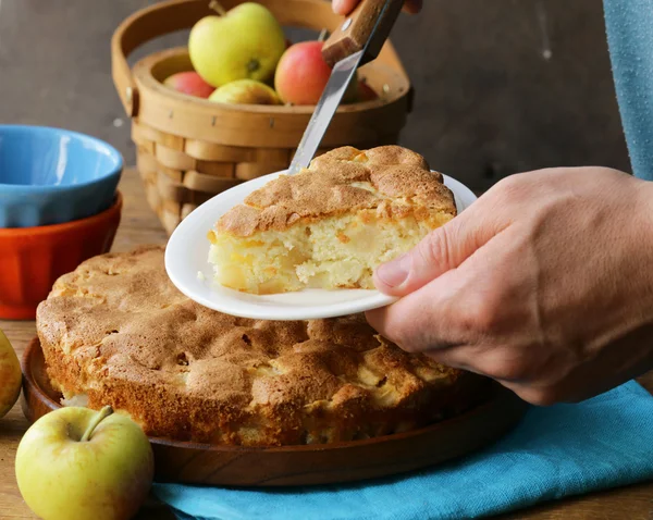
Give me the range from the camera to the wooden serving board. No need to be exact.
714 millimetres.
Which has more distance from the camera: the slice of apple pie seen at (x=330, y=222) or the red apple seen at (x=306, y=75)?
The red apple.
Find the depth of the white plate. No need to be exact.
743 millimetres.
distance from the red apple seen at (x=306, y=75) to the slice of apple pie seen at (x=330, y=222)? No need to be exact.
242 millimetres.
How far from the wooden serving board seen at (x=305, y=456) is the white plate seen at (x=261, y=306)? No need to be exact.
85 millimetres.
